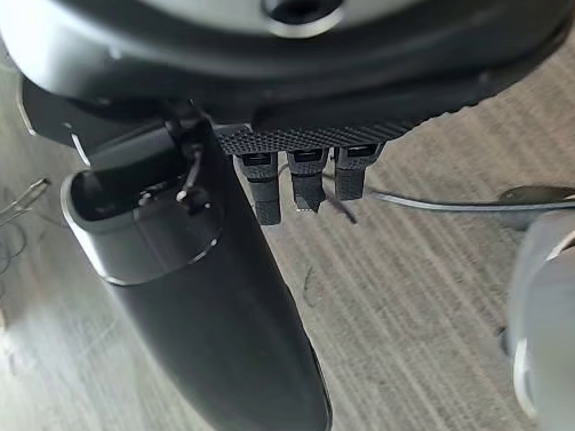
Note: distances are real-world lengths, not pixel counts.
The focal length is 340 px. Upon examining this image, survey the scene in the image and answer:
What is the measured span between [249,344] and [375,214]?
0.606m

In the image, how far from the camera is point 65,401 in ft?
4.035

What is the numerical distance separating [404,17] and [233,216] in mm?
37

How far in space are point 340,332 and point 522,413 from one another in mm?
302

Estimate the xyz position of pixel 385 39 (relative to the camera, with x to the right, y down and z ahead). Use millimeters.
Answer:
(12, -22, 47)

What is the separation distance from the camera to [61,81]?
4.9 cm

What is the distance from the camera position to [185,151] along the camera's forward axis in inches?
2.26

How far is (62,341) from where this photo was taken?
47.87 inches

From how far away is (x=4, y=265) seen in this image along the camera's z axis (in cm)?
142.9

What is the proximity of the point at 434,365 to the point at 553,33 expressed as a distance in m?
0.652

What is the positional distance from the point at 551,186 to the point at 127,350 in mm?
1101

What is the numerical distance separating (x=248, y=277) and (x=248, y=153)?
0.061 metres

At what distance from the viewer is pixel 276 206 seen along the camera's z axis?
182 mm

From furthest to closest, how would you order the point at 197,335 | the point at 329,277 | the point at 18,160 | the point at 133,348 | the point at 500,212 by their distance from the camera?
the point at 18,160, the point at 133,348, the point at 329,277, the point at 500,212, the point at 197,335

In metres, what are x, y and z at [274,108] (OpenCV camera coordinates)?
(-0.002, -0.017, 0.056)

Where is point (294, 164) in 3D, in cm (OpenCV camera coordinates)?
(0.3, -2.3, 15.9)

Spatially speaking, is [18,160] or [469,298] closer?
[469,298]

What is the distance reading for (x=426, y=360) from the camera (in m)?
0.603

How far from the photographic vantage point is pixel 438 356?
0.595m

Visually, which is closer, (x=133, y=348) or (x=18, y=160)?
(x=133, y=348)

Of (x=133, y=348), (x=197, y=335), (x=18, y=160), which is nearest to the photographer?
(x=197, y=335)

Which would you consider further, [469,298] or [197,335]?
[469,298]

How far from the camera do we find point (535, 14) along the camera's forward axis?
48 millimetres
